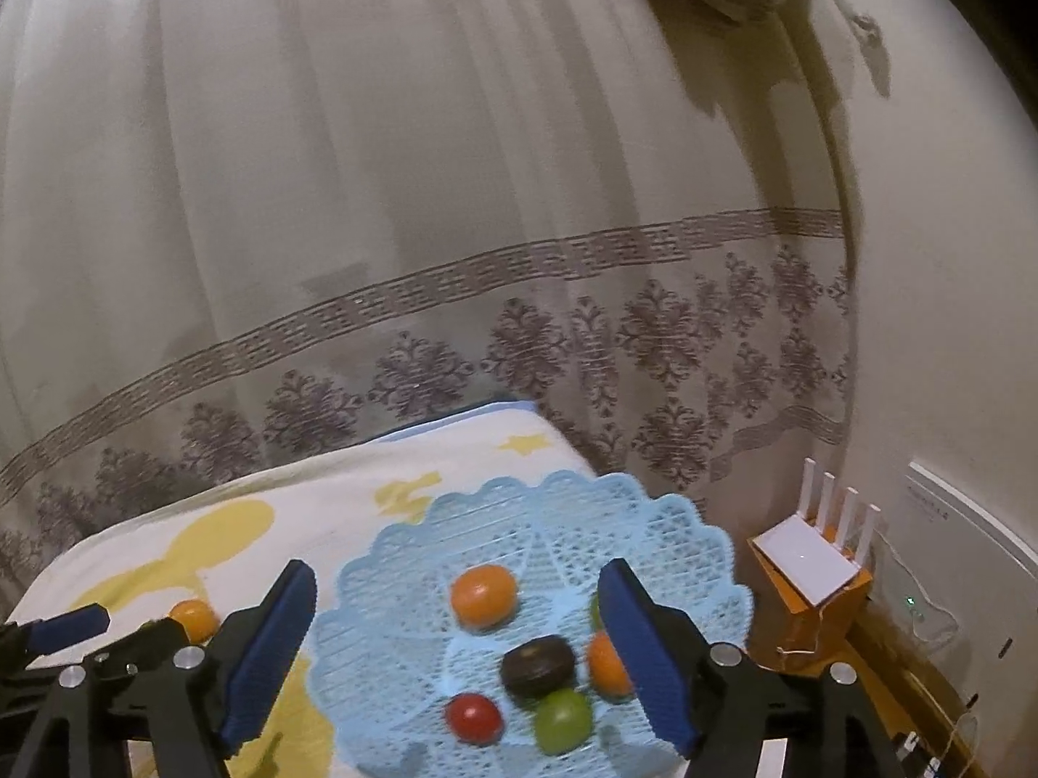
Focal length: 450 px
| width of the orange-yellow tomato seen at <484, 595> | 4.0 cm |
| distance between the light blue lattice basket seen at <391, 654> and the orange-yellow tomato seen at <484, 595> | 6.3 cm |
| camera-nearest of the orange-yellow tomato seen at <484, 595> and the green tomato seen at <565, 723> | the green tomato |
